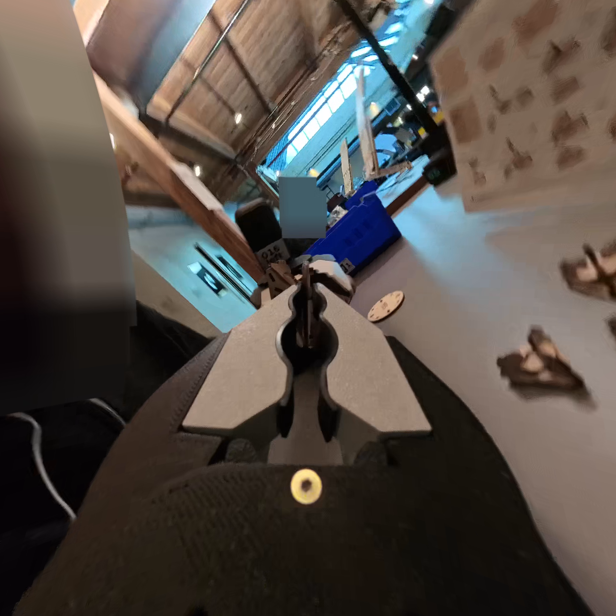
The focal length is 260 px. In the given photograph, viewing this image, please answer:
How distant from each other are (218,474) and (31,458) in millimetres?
292

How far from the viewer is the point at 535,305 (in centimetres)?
16.8

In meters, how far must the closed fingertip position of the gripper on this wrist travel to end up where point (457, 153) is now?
0.279

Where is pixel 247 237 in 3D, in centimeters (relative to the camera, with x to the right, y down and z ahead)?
(-7.0, -8.2, 30.1)

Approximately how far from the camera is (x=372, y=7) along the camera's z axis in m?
4.534

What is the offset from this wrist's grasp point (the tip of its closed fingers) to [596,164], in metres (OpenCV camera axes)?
(0.209, -0.089, 0.035)

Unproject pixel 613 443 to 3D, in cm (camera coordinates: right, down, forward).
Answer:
(11.4, 5.1, 9.7)

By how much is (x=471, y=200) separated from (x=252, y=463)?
0.361 meters

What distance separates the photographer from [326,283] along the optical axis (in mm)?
220

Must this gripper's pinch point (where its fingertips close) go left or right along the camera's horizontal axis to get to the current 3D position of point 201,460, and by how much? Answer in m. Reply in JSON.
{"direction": "left", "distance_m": 0.024}

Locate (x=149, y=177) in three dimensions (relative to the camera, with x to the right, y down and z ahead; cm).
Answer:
(-255.2, -210.3, 415.7)

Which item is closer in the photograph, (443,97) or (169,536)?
(169,536)

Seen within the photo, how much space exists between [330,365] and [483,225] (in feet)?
1.047

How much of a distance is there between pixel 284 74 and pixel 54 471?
6.646m

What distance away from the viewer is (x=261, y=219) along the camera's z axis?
0.294 metres

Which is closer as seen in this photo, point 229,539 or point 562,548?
point 229,539

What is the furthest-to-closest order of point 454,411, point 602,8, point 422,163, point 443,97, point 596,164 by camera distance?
point 422,163, point 443,97, point 596,164, point 602,8, point 454,411

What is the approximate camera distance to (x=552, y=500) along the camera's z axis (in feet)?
0.318

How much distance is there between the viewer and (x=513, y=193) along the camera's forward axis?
0.838 ft

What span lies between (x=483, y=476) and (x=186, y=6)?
2929 mm

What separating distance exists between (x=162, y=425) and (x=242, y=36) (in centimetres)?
519.5

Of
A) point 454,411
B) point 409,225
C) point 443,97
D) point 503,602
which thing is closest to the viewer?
point 503,602

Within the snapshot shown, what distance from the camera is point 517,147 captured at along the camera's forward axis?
233 mm

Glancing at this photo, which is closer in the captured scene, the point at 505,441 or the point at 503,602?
the point at 503,602

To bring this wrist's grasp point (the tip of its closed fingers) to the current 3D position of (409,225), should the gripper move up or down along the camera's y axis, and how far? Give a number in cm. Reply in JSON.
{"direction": "up", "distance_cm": 16.1}

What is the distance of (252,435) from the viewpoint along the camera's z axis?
66mm

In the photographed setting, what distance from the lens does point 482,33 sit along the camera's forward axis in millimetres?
215
